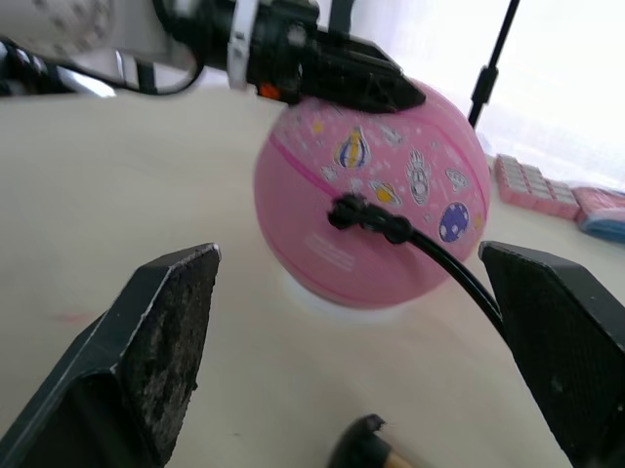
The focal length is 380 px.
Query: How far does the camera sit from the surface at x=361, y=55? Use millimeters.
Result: 209 millimeters.
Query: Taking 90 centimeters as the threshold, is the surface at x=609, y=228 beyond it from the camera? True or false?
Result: False.
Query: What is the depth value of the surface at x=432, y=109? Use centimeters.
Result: 22.5 centimeters.
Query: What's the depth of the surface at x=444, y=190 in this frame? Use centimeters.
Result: 21.2 centimeters.
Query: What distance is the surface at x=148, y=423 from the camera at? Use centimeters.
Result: 6.3 centimeters.
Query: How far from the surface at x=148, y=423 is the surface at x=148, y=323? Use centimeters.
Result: 1.7 centimeters.
